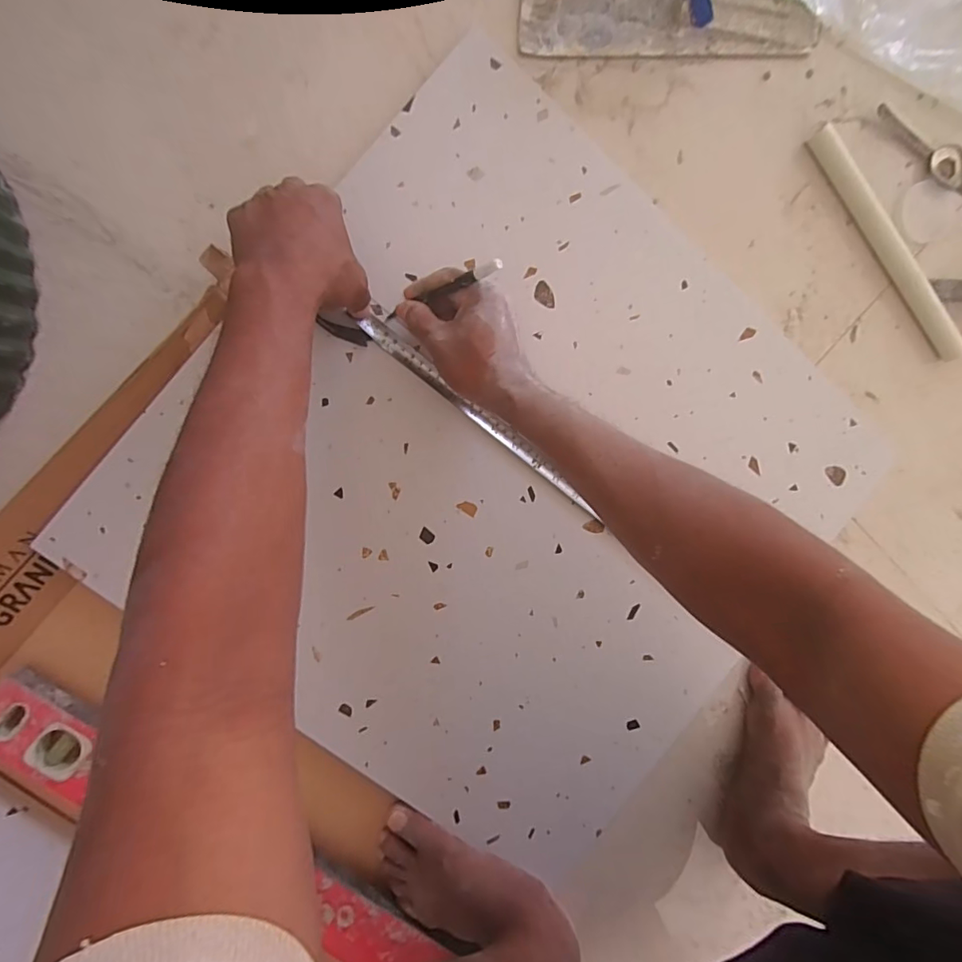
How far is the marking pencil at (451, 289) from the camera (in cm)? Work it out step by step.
Opposite edges: (388, 319), (502, 262)
True size across the view: about 10.3 cm
Size in pixels = sqrt((502 - 388)^2 + (319 - 262)^2) = 127 px
Focal length: about 500 px
Distance from the camera = focal length * true size / size in pixels = 500 * 10.3 / 127 = 40.6 cm
